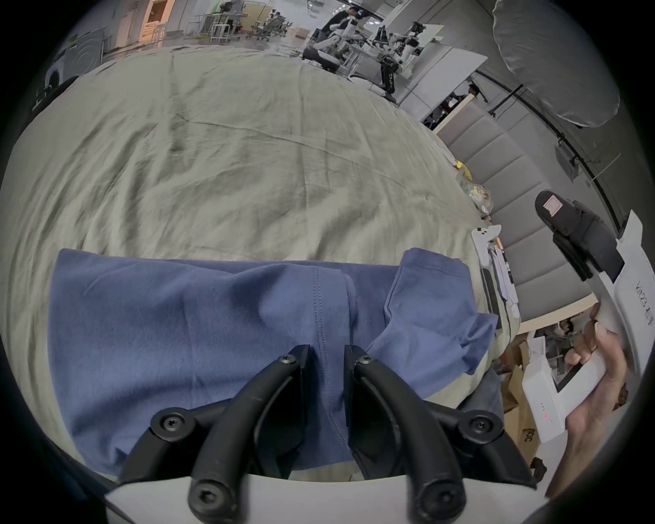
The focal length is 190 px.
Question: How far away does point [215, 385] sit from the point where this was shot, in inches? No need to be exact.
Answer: 4 in.

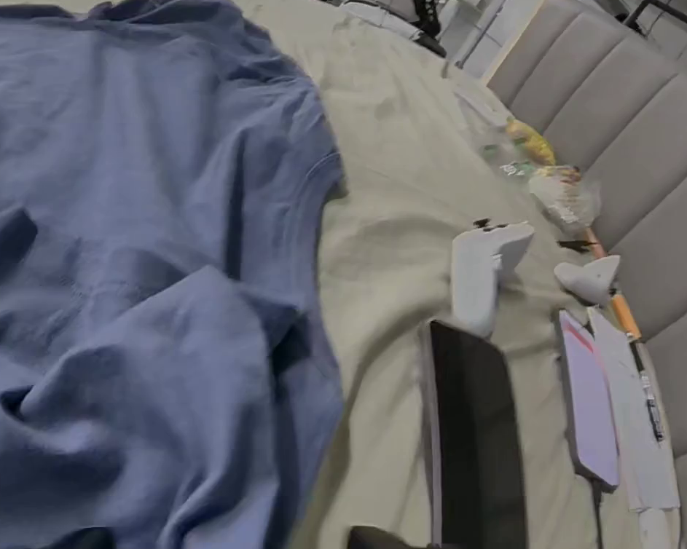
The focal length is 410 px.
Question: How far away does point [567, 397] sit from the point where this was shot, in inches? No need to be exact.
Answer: 12 in.

